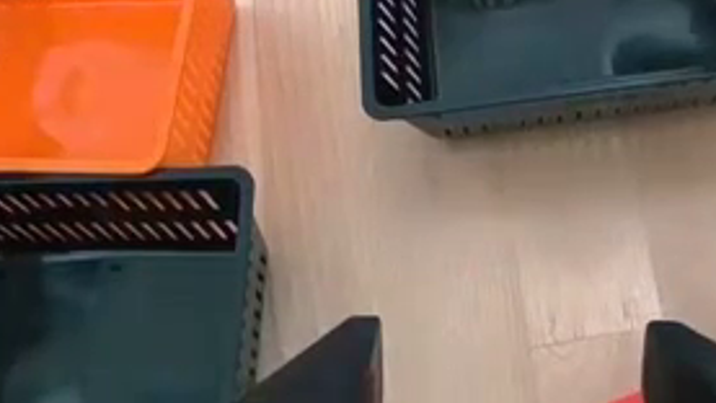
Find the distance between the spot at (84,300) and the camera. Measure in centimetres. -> Roughly 36 centimetres.
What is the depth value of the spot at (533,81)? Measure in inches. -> Roughly 13 inches.
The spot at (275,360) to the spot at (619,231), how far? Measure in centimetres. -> Roughly 14 centimetres.
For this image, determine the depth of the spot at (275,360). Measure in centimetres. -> Roughly 33 centimetres.
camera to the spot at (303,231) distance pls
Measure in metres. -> Roughly 0.34 metres.
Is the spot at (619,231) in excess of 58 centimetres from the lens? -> No.
